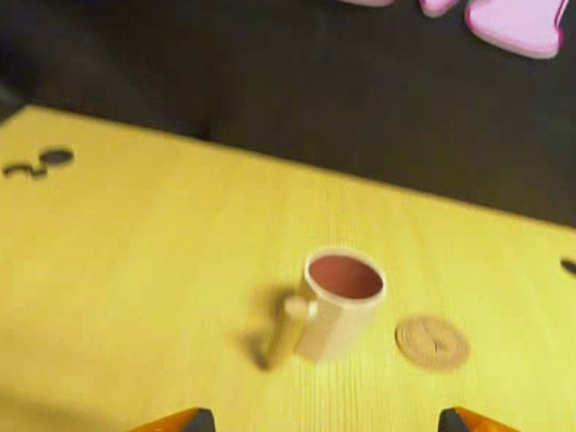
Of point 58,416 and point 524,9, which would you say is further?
point 524,9

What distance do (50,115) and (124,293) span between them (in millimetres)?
470

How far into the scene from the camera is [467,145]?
2.132ft

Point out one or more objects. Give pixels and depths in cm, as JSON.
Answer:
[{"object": "pinkish cup", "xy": [334, 303], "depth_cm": 36.1}, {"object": "wooden desktop", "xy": [63, 289], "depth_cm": 41.9}, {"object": "round brown coaster", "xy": [433, 342], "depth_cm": 47.1}]

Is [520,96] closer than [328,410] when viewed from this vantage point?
No

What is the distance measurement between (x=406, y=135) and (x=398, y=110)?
1.84 inches

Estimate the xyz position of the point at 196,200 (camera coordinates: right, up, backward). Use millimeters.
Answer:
(-122, 23, -609)

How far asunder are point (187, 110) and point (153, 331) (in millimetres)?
405

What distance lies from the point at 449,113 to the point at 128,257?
18.79 inches

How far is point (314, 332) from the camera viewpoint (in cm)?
39.1

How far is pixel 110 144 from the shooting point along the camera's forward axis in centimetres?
68.4

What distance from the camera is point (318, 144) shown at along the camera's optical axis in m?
0.689

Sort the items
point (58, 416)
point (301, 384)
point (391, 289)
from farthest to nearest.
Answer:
point (391, 289) → point (301, 384) → point (58, 416)

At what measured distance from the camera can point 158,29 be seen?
588 mm

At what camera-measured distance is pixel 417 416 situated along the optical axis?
15.01 inches

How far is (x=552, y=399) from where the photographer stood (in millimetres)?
415

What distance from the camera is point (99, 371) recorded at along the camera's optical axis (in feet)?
1.156

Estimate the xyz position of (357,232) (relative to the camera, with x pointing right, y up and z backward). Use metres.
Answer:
(0.095, -0.026, -0.626)
